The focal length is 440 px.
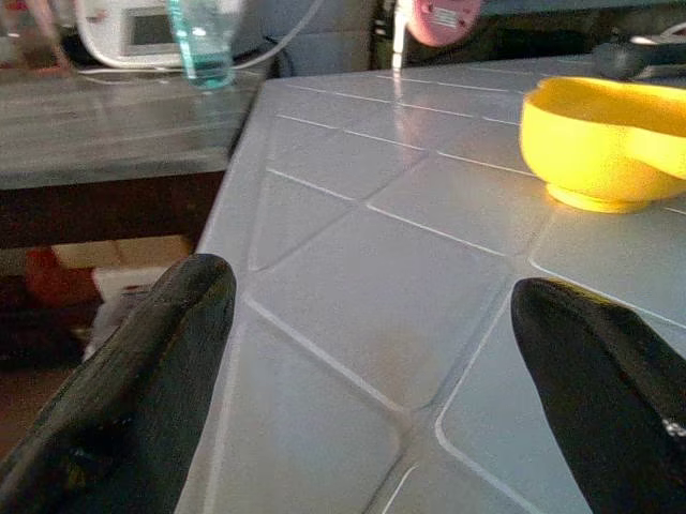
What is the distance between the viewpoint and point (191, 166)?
0.38 meters

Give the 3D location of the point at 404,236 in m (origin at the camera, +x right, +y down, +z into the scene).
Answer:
(0.031, -0.011, 0.234)

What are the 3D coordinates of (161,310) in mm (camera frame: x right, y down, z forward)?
(-31, 9, 72)

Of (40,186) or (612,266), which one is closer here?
(612,266)

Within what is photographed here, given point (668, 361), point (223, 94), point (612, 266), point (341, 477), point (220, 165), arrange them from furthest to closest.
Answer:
point (223, 94) → point (220, 165) → point (612, 266) → point (341, 477) → point (668, 361)

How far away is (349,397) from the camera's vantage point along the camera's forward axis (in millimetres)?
148

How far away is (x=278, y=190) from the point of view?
0.29 m

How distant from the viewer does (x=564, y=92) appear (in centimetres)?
28.6

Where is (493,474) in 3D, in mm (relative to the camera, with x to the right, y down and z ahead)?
(42, 62, 123)

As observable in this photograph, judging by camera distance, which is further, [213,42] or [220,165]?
[213,42]

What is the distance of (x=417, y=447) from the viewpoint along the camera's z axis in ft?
0.43

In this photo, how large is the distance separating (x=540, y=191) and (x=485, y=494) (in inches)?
7.98

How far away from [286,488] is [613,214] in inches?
8.83

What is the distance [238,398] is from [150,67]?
2.225 ft

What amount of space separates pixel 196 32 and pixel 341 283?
0.50 metres

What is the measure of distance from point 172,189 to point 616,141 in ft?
1.14

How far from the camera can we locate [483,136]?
0.35m

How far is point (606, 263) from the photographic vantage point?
0.21 meters

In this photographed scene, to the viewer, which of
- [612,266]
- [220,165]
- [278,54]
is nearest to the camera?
[612,266]

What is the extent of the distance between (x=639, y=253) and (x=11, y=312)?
123.2 cm

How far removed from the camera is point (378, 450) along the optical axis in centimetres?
13.1

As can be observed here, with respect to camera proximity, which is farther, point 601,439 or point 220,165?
point 220,165

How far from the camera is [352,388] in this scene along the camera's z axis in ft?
0.50
